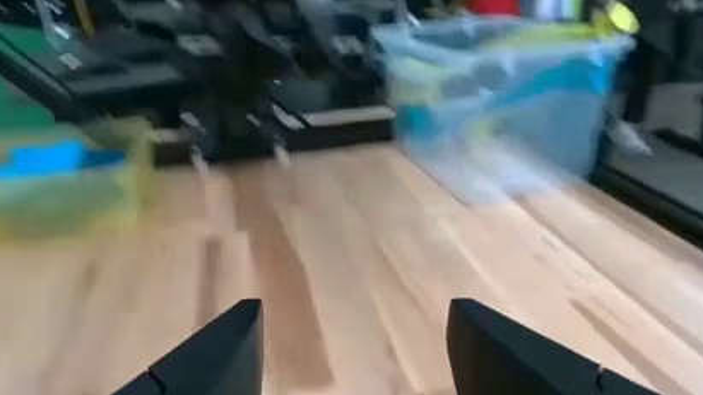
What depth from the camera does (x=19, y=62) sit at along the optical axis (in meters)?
0.67

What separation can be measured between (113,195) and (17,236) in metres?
0.10

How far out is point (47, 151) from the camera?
1.879 feet

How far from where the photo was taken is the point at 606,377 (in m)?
0.07

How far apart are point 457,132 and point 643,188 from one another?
0.592ft

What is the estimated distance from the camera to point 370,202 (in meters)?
0.58

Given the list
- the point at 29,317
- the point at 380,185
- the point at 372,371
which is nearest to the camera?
the point at 372,371

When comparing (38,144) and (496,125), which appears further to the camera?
(38,144)

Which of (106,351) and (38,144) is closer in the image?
(106,351)

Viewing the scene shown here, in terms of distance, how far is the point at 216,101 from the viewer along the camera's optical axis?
0.70 meters

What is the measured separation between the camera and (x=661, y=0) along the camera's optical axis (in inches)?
113.89

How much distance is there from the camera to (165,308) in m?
0.40

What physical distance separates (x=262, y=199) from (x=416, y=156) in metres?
0.19

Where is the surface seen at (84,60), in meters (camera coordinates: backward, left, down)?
(-1.055, 0.523, -0.267)

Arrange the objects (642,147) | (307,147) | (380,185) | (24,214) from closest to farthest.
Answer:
(24,214)
(380,185)
(307,147)
(642,147)

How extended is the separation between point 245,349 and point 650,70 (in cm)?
382.3

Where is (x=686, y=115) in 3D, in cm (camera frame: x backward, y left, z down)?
(-353.3, -203.3, -49.5)

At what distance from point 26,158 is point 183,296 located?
29.2 centimetres

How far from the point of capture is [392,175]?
0.65 metres

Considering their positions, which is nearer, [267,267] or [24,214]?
[267,267]

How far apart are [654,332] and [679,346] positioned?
1.7cm

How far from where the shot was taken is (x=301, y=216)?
21.60 inches

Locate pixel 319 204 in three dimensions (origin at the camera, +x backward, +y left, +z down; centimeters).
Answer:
(-57.5, 3.5, 0.8)
